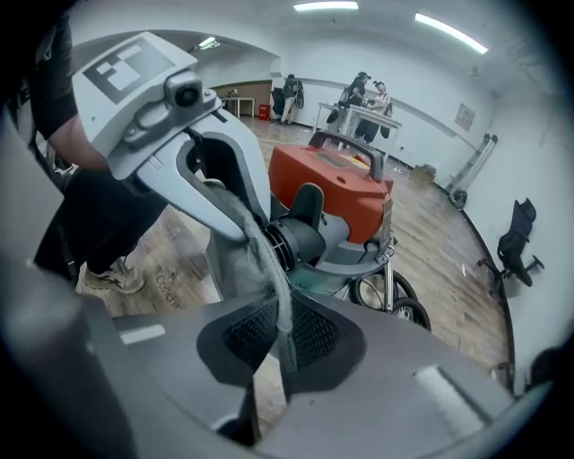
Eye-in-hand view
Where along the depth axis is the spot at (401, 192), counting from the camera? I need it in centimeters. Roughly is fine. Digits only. 132
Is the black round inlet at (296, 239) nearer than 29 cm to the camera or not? Yes
